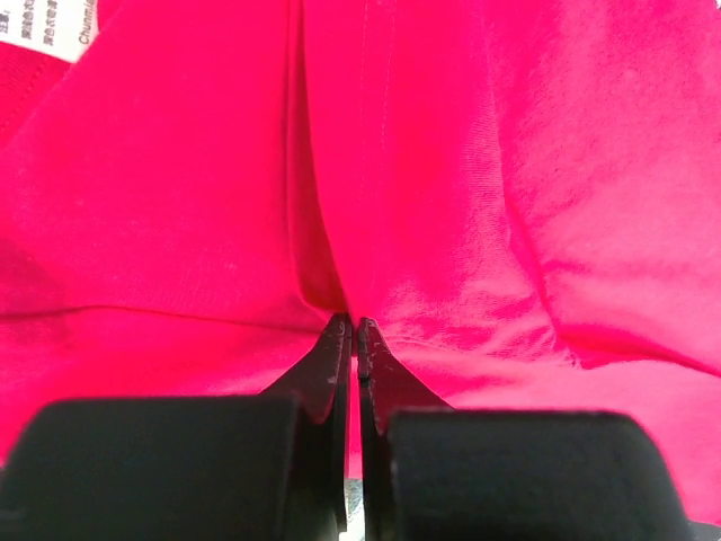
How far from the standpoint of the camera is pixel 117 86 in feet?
0.37

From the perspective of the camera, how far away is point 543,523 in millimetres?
29

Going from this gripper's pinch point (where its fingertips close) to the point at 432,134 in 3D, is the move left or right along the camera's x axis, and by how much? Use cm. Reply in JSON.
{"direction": "right", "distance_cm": 2.4}

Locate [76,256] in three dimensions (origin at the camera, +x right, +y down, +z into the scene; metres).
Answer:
(-0.084, -0.005, 0.127)

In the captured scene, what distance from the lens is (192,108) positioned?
0.12 m

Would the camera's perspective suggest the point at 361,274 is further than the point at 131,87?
Yes

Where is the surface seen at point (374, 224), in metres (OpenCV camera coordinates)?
(0.004, -0.017, 0.147)

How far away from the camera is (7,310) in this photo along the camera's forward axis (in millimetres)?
131

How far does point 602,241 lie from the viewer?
18.3 cm

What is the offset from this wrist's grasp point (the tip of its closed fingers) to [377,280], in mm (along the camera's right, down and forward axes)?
(7, -17, 6)

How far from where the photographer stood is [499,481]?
0.115 feet

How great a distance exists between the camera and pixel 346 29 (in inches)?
4.75

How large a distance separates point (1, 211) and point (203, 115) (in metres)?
0.06

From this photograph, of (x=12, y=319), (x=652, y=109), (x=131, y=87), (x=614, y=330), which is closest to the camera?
(x=131, y=87)

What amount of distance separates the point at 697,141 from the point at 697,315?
9.9 cm

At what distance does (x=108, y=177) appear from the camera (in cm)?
12.1

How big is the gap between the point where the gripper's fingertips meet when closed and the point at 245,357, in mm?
43

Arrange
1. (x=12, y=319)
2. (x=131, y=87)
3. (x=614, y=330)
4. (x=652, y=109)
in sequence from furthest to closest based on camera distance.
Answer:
(x=614, y=330)
(x=652, y=109)
(x=12, y=319)
(x=131, y=87)

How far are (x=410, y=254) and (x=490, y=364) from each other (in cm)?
7.1

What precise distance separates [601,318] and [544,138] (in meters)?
0.10

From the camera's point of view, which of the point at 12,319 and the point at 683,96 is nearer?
the point at 12,319

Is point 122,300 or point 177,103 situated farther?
point 122,300

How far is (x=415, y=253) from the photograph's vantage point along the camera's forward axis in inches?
6.10

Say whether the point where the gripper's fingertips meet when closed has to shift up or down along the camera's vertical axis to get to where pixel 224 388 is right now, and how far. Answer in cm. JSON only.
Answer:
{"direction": "down", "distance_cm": 2.2}

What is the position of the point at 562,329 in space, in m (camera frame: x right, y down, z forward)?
(0.094, 0.026, 0.204)

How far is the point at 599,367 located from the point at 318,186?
18.1 cm
